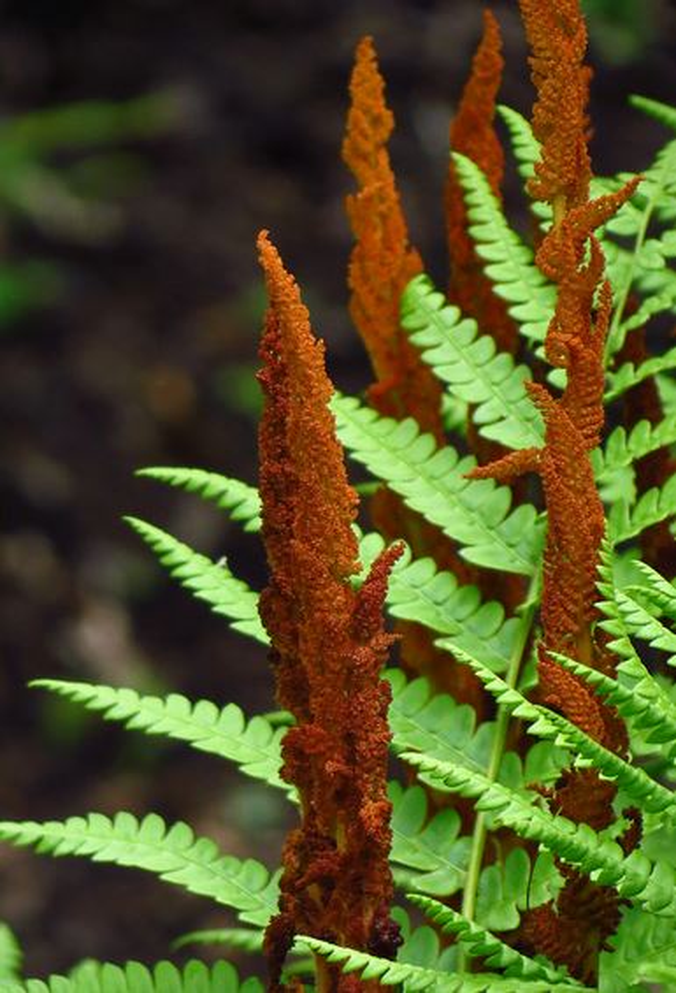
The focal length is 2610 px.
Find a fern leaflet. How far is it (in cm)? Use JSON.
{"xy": [424, 974], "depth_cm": 61.3}
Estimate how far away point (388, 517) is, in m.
0.815
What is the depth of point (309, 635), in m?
0.631
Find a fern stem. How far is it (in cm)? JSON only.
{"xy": [497, 758], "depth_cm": 73.6}
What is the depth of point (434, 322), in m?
0.795
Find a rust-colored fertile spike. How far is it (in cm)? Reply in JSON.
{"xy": [322, 649], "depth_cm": 62.9}
